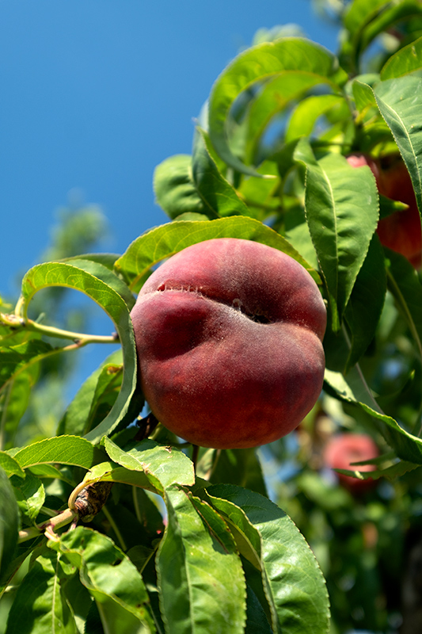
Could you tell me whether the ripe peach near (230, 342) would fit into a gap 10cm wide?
yes
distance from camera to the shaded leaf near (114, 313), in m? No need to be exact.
The shaded leaf near (114, 313) sits about 0.28m away.
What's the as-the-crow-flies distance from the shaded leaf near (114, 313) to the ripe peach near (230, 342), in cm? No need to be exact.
Best guess: 4cm.
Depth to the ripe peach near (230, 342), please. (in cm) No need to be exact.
27cm, roughly.
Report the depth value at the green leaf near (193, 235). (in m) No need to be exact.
Roughly 0.30m from the viewpoint.
